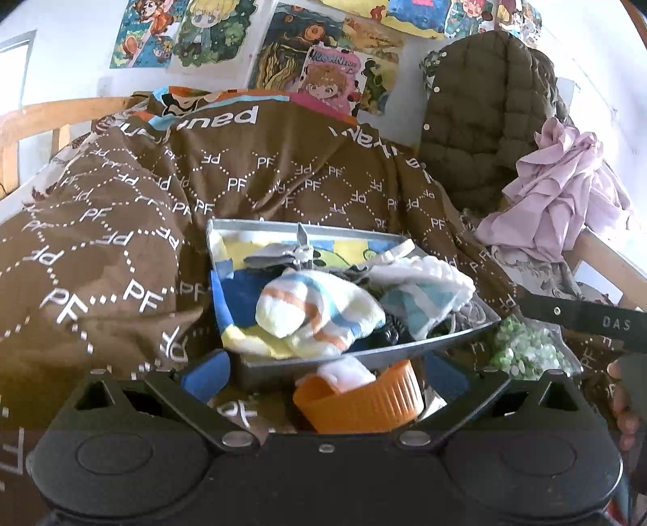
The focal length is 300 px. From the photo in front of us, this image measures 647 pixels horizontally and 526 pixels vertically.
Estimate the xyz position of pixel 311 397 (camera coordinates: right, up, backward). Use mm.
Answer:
(-12, -88, -214)

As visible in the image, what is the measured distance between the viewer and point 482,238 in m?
0.640

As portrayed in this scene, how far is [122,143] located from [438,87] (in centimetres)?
90.2

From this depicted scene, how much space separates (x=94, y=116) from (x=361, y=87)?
905mm

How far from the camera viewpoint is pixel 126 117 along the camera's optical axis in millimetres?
560

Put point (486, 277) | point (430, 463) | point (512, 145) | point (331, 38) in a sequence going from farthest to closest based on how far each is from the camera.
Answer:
point (331, 38) > point (512, 145) > point (486, 277) > point (430, 463)

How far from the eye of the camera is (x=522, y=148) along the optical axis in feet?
2.069

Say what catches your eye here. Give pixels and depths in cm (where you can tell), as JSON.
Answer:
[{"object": "white fluffy cloth", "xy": [420, 275], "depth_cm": 31.9}, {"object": "grey tray", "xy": [364, 353], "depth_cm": 24.7}, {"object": "striped sock", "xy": [319, 312], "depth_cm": 27.5}, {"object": "wooden bed rail", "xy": [40, 121]}, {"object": "orange ribbed cup", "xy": [359, 404], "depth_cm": 19.6}, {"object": "brown PF-patterned quilt", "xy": [121, 242], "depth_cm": 22.7}]

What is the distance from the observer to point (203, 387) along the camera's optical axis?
10.8 cm

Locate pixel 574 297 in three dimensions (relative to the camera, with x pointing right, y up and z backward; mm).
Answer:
(472, -35, -436)

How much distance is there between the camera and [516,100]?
2.062 ft

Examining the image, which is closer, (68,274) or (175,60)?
(68,274)

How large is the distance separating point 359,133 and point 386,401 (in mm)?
663

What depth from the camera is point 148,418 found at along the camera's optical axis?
0.060 m

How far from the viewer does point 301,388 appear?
0.733 feet

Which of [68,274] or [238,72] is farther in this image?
[238,72]

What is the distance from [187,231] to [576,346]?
23.18 inches

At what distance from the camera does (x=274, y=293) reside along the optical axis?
0.264m
